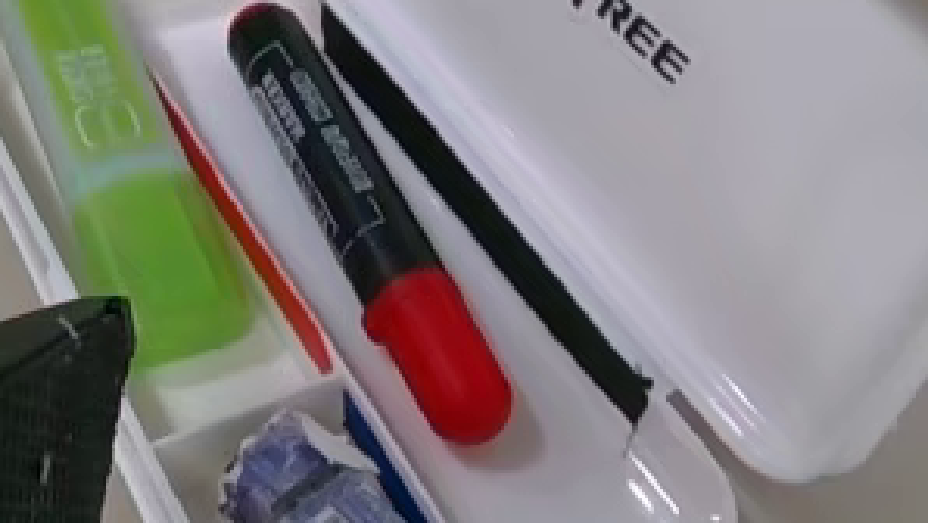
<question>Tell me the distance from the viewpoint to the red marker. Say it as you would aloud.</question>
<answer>Twenty-three centimetres</answer>
